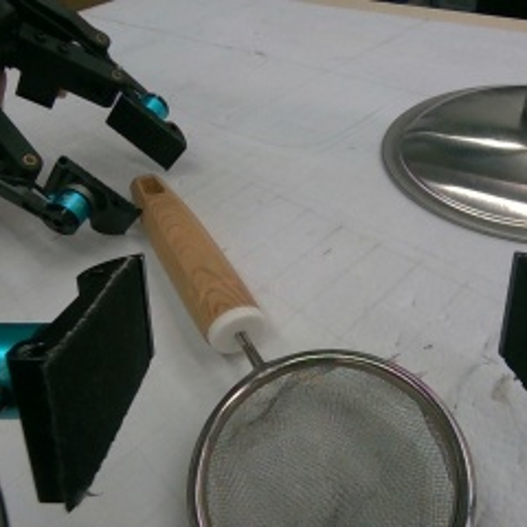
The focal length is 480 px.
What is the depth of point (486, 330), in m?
0.16
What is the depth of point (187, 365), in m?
0.16
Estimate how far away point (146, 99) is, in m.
0.24
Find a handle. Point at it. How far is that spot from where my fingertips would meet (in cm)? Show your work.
Where the fingertips would meet: pixel (313, 291), depth ≈ 11.2 cm
Handle: pixel (214, 290), depth ≈ 15.8 cm
Forward = object depth − fingertip depth = 15.8 − 11.2 = 4.6 cm
Right of the fingertips ≈ -2.9 cm
Down from the fingertips ≈ 0.3 cm
Total distance = √(forward² + right² + down²) = √(4.6² + (-2.9)² + 0.3²) = 5.4 cm
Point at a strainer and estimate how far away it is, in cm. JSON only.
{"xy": [332, 446], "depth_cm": 13.6}
